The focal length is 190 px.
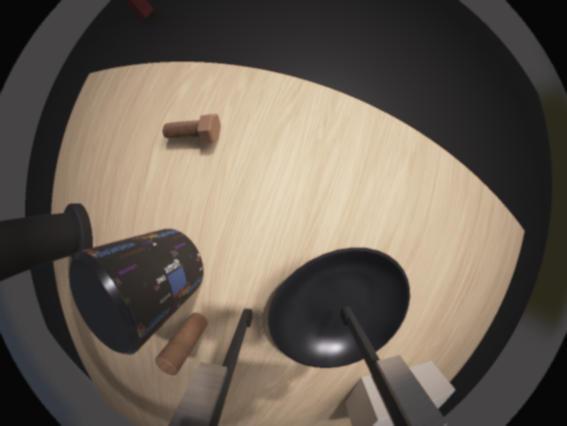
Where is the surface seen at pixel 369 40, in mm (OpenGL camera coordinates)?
(598, 1192, -839)

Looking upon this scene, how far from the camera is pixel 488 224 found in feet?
0.536

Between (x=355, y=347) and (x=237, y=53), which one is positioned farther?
(x=237, y=53)

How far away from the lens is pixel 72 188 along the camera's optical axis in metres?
0.172

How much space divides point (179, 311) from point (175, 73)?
0.925 ft

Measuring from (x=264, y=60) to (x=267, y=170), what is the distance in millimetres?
1118

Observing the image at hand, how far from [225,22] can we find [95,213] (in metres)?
1.544

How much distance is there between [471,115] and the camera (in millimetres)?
850

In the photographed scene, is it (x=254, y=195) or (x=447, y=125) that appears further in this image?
(x=447, y=125)

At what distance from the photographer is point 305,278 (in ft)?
0.523

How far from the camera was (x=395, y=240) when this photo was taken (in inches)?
6.60

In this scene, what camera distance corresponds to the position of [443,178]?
16.2cm

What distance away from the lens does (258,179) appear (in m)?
0.166

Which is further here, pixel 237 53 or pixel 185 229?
pixel 237 53

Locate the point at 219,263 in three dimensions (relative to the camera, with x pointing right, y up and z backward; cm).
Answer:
(-6.2, -4.8, -17.3)

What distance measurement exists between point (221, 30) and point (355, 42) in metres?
0.924

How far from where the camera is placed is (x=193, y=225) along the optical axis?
0.171 meters
